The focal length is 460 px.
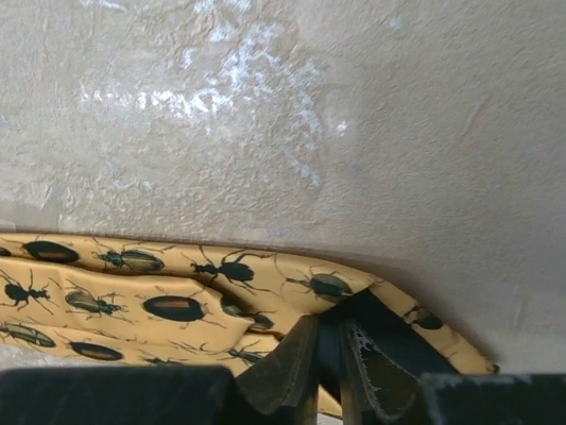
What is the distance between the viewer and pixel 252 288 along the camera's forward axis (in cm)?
15.3

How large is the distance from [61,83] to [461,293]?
0.427ft

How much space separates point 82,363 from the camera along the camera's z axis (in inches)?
8.61

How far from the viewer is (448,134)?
0.106 m

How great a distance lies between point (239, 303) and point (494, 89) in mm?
106

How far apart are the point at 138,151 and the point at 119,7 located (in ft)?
0.133

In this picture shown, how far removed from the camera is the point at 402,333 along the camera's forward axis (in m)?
0.138

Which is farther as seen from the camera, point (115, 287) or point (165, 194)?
point (115, 287)

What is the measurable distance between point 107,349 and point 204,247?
8.1 centimetres

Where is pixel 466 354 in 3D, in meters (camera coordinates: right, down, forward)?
(0.057, 0.044, 0.138)

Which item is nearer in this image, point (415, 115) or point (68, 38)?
point (415, 115)

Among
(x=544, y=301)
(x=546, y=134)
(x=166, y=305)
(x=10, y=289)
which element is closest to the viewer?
(x=546, y=134)

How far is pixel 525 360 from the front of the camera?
0.450ft

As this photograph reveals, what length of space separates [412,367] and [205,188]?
83mm

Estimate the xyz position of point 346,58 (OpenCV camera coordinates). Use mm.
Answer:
(15, -35, 105)

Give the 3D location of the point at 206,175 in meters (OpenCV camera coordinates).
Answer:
(-0.022, -0.011, 0.138)

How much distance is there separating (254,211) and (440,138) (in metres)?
0.059

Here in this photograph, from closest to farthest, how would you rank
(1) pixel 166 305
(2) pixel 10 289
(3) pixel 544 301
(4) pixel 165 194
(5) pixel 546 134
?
(5) pixel 546 134 < (3) pixel 544 301 < (4) pixel 165 194 < (1) pixel 166 305 < (2) pixel 10 289

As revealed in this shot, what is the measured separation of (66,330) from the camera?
204 mm

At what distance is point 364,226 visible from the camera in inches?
5.10

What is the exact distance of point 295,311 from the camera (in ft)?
0.501

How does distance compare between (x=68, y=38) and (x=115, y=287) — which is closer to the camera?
(x=68, y=38)

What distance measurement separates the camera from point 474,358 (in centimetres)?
13.9
